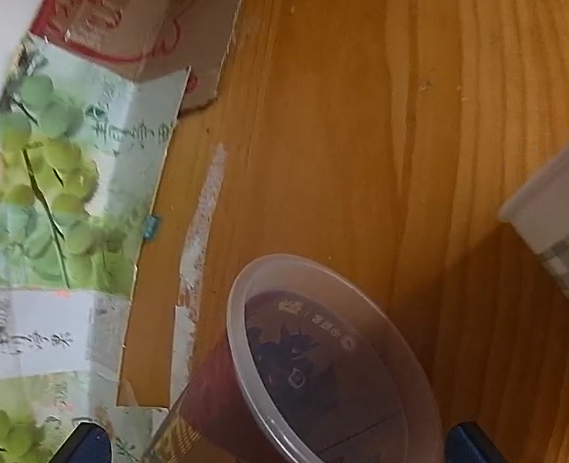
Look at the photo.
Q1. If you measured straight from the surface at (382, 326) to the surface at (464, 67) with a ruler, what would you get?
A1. 123 millimetres

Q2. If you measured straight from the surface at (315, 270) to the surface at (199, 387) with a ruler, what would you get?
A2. 60 millimetres

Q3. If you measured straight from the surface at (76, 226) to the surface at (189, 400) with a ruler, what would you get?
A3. 175 millimetres

